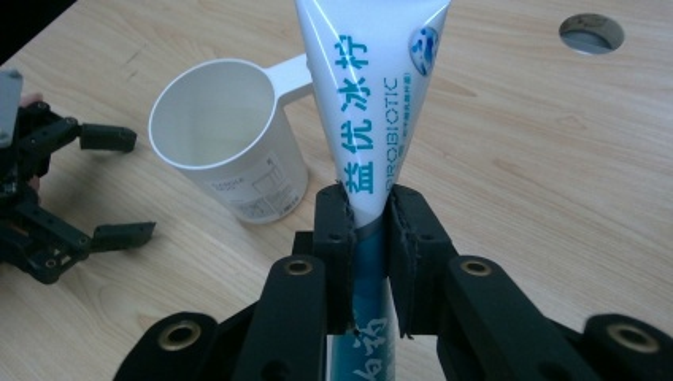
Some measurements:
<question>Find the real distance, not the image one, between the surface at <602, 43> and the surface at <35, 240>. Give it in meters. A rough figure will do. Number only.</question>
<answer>0.47</answer>
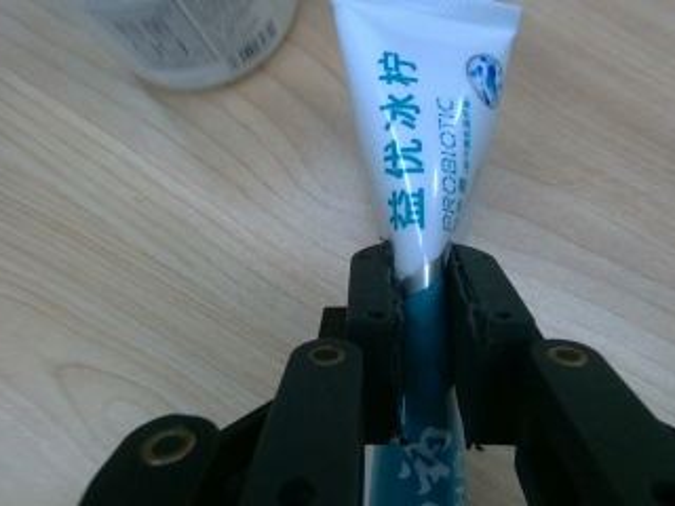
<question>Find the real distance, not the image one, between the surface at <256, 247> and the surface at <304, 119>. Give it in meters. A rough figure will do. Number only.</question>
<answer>0.05</answer>
